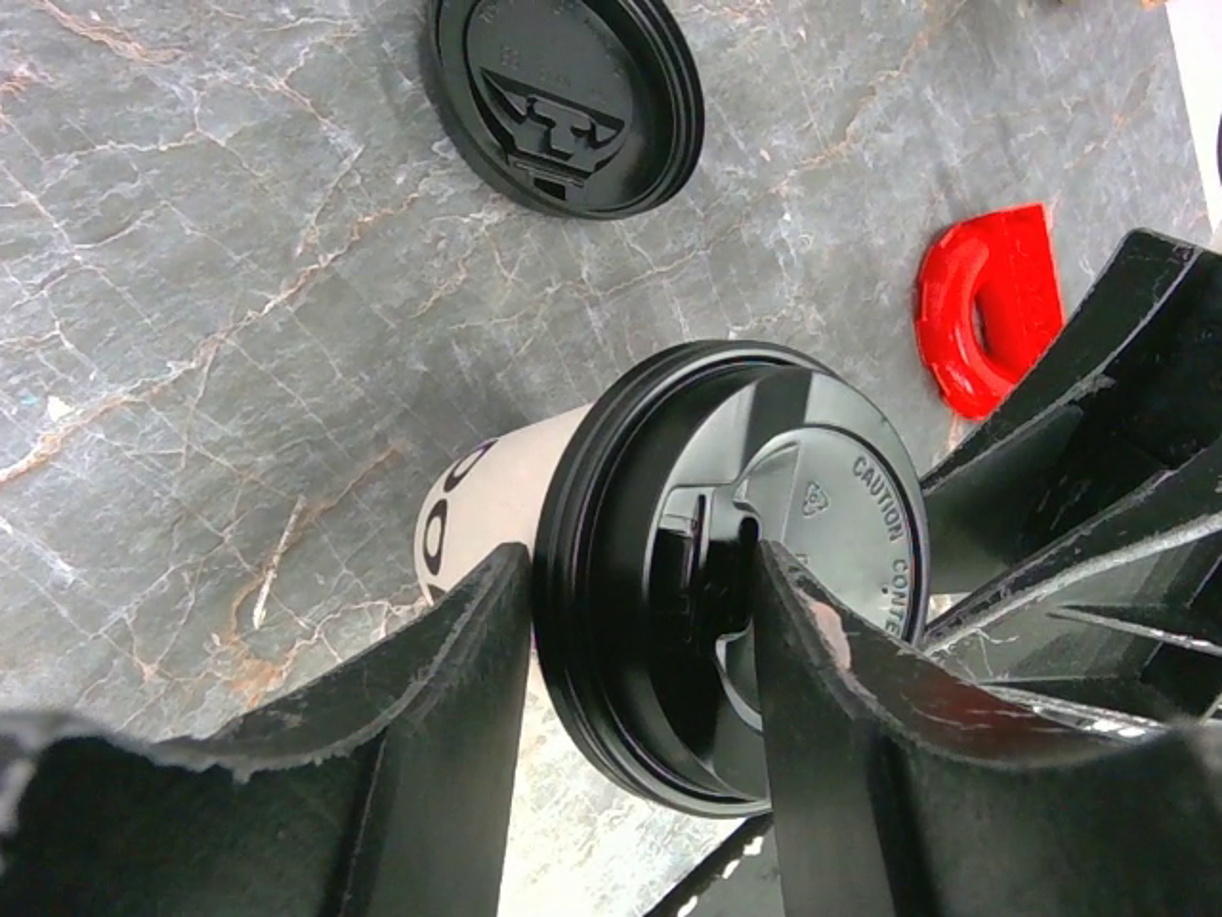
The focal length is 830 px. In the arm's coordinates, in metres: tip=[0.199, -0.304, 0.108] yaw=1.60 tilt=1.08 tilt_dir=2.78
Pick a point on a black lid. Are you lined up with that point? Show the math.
Black lid: pixel (562, 77)
Going straight down, the gripper lands at: (640, 564)
Gap right in the picture ≈ 0.036 m (measured parallel to the ground, though from here the point appears left of the landing spot)
Gap up in the picture ≈ 0.144 m
Picture right, in the arm's axes = (cos(yaw), sin(yaw)) = (cos(1.60), sin(1.60)) = (-0.029, 1.000)
Picture up, in the arm's axes = (-sin(yaw), cos(yaw)) = (-1.000, -0.029)
Move = gap right × picture right + gap up × picture up = 0.036 × (-0.029, 1.000) + 0.144 × (-1.000, -0.029) = (-0.145, 0.032) m
Target = tip + move = (0.199, -0.304) + (-0.145, 0.032) = (0.054, -0.272) m
Length of the move = √((-0.145)² + 0.032²) = 0.148 m
Lined up (within 0.02 m)? 0.148 ≥ 0.02, so no
